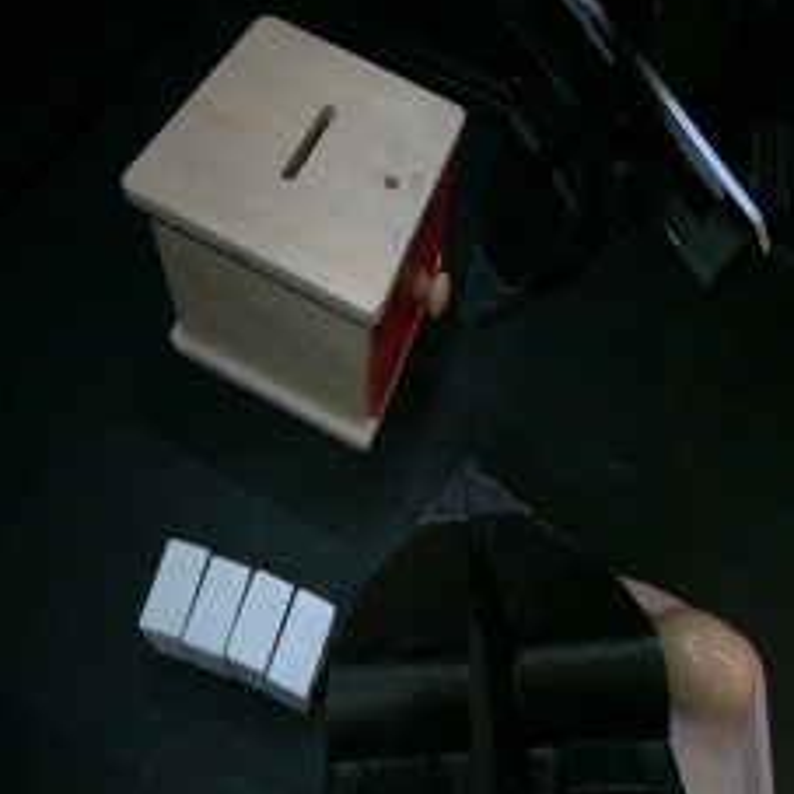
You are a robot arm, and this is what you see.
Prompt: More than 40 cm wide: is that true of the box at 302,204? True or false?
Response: false

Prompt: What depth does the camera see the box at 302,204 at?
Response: Its depth is about 30.0 cm.

